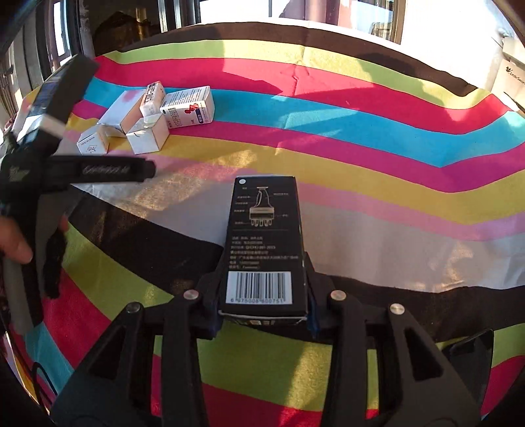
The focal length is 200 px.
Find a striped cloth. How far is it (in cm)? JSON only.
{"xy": [405, 160], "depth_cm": 20.4}
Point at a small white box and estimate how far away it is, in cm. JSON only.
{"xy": [188, 107], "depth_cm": 22.2}
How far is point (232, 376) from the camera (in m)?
0.081
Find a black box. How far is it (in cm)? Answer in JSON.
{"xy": [263, 283], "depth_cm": 8.1}
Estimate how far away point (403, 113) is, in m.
0.229
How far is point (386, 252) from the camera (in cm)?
13.1
